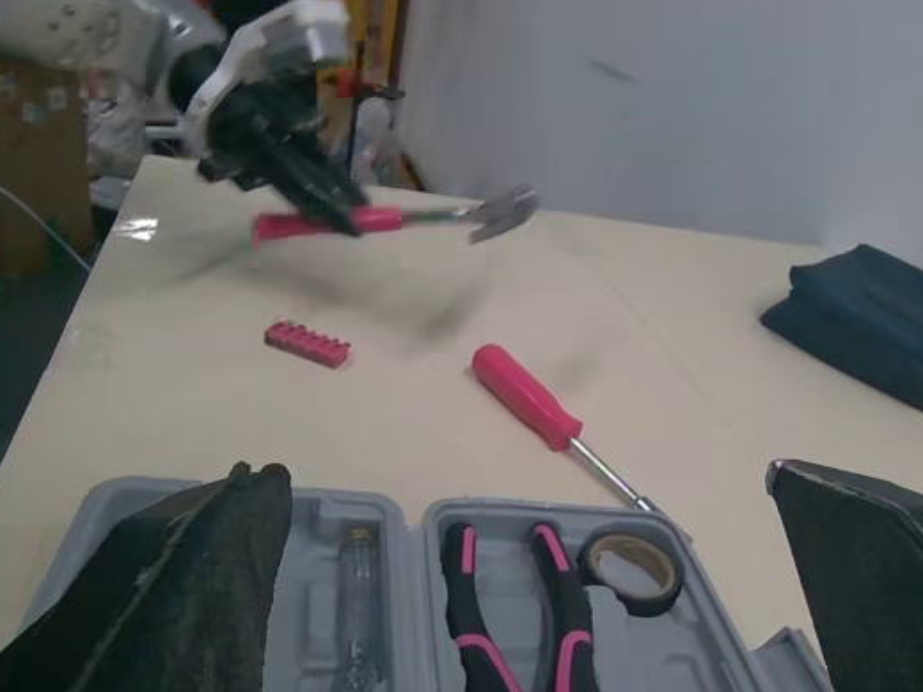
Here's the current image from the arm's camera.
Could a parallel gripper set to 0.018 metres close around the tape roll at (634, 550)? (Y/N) N
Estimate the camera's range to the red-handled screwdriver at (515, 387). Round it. 0.40 metres
